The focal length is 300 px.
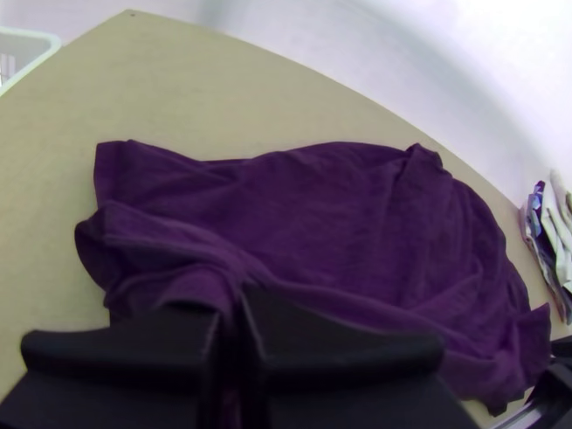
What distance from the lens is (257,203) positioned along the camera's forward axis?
222 millimetres

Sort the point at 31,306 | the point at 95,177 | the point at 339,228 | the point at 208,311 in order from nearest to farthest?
the point at 208,311, the point at 31,306, the point at 95,177, the point at 339,228

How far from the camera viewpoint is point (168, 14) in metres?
0.419

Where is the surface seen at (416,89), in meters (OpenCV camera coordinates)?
(0.264, -0.236, 0.513)

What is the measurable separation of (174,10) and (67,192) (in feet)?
1.405

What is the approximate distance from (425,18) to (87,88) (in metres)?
0.528

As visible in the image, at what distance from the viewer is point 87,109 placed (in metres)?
0.211

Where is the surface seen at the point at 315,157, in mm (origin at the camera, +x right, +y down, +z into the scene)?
(28, -51, 272)

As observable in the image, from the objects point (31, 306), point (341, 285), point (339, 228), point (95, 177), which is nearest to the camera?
point (31, 306)

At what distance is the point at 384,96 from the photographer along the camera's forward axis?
0.533 m

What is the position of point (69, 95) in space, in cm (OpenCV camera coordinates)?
(-19.6, -11.4, 21.1)

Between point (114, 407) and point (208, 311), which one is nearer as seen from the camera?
point (114, 407)

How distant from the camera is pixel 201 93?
288mm

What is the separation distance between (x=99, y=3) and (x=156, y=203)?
500 mm

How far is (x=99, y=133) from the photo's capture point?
0.668 ft

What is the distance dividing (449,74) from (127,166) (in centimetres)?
57.5

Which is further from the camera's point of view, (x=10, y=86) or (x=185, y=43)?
(x=185, y=43)

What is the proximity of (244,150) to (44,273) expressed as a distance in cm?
19.1

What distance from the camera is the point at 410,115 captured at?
557mm

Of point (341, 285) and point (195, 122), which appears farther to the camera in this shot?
point (195, 122)

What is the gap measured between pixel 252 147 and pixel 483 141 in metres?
0.591

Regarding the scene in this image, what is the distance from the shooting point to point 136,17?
13.65 inches

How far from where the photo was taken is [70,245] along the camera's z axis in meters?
0.149
